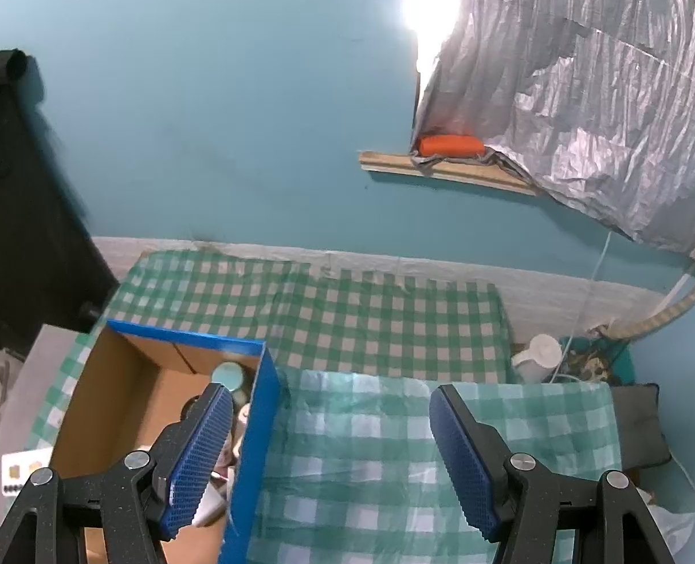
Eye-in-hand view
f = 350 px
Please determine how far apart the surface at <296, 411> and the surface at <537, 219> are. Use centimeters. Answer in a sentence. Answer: From the surface at <296, 411> to the surface at <537, 219> it is 72.6 cm.
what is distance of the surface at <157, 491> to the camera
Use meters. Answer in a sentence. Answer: Looking through the camera, the surface at <157, 491> is about 0.062 m away.
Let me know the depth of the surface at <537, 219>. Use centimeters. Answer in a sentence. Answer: From the lens, the surface at <537, 219> is about 78.3 cm away.
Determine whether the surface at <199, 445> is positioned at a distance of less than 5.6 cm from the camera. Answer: No.
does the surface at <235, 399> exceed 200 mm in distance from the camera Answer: Yes.
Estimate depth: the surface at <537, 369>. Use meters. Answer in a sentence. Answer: The distance between the lens and the surface at <537, 369> is 0.944 m.
